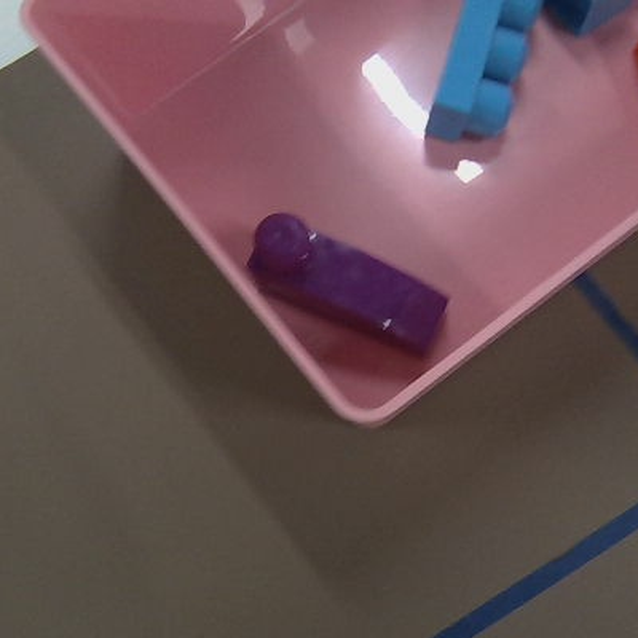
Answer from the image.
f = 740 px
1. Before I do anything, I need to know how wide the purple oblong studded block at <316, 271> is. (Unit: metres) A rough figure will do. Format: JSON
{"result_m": 0.04}
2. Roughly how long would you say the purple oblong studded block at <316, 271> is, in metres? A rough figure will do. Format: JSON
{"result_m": 0.10}
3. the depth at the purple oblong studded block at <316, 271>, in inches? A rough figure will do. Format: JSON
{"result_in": 14}
